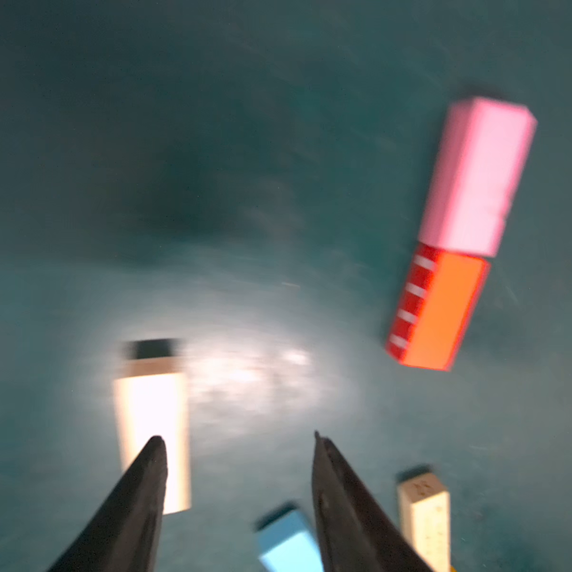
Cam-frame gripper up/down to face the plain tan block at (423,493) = down
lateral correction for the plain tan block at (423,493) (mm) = right by 111
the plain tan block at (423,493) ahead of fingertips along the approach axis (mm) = 55
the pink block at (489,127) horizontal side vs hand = right
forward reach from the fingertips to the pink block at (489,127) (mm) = 84
